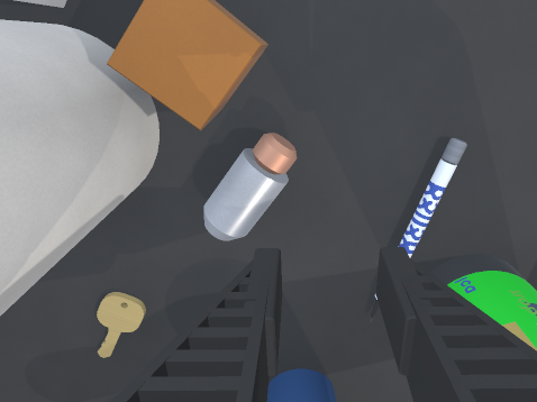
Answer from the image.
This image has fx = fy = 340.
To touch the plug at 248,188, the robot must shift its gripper 3.2 cm left, 1.5 cm up and 3.7 cm forward.
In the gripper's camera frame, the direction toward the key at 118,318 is down.
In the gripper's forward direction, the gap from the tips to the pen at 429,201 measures 5.6 cm.
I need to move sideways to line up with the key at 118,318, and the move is 11.5 cm left.
